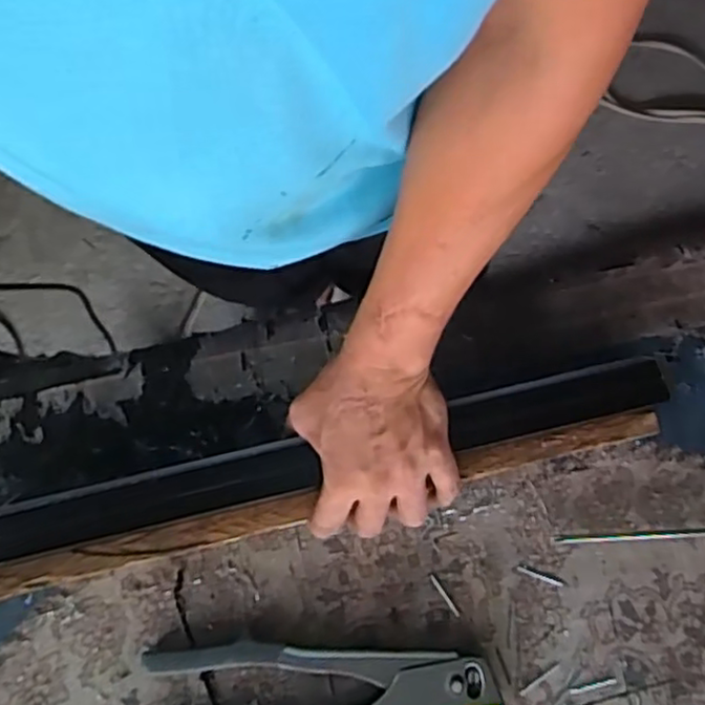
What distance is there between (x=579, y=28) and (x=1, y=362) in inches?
20.24

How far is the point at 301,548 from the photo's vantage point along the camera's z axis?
1.826ft

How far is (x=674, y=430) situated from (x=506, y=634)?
0.20 meters

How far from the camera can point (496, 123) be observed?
301 millimetres

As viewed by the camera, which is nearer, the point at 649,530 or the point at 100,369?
the point at 649,530

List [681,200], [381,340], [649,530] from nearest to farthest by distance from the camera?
[381,340] → [649,530] → [681,200]

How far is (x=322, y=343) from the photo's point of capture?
576mm

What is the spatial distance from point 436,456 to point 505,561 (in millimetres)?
123

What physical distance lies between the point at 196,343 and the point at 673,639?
425 mm

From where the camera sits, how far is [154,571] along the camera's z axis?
0.56 metres

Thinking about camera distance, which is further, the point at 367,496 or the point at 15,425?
the point at 15,425

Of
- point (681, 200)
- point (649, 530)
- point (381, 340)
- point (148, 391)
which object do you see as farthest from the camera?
point (681, 200)

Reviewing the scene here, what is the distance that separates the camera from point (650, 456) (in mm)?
537

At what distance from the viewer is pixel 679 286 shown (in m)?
0.55

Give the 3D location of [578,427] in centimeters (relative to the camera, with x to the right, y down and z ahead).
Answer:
(16.5, 5.4, 50.5)

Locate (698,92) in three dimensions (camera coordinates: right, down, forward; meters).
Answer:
(0.728, -0.545, 1.350)

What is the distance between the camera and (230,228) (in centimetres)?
36.7

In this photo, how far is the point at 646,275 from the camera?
0.55 meters

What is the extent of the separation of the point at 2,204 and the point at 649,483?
132.4 centimetres

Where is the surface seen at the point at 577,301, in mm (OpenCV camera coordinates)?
(183, -41, 552)

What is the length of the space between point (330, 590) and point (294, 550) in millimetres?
40

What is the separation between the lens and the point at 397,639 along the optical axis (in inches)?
21.14

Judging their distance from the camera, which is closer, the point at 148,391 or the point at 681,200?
the point at 148,391
